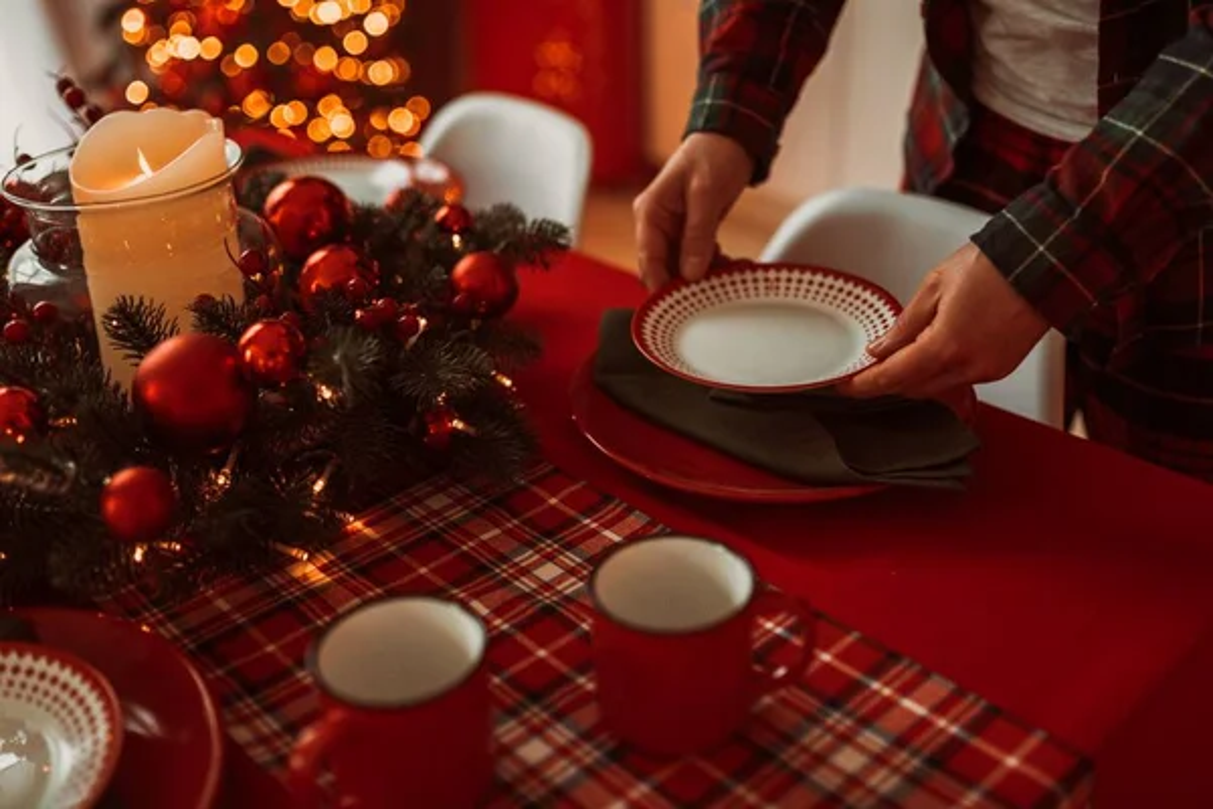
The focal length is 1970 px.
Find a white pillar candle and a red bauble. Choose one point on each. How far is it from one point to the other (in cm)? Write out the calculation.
White pillar candle: pixel (154, 215), depth ≈ 123.8 cm
Red bauble: pixel (193, 393), depth ≈ 117.0 cm
Offset across the image ≈ 11.9 cm
Depth offset = 123.8 - 117.0 = 6.8 cm
Straight-line distance = √(offset across the image² + depth offset²) = √(11.9² + 6.8²) = 13.7 cm
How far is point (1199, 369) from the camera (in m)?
1.553
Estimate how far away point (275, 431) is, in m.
1.227
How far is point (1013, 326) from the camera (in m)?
1.258
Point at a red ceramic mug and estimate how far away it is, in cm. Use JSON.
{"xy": [684, 642], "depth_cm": 101.2}
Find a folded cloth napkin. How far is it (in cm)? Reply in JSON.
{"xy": [793, 423], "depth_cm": 130.8}
